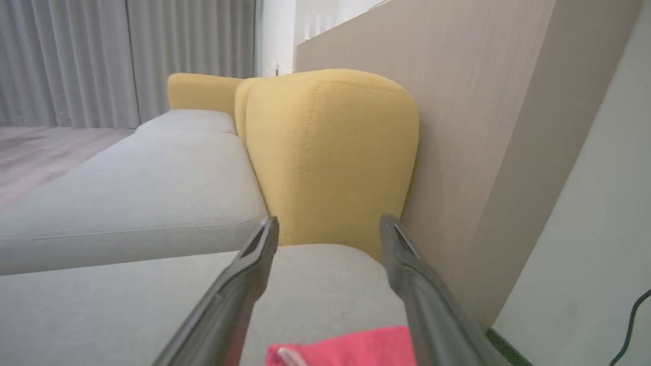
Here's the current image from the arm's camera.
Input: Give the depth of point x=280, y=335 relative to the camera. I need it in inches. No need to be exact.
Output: roughly 11in
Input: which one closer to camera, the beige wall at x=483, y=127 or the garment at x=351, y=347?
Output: the garment
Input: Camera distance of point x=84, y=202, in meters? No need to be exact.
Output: roughly 0.53m
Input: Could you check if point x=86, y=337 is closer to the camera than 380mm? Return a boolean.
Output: true
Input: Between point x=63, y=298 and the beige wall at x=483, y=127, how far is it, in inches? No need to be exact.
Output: roughly 27in
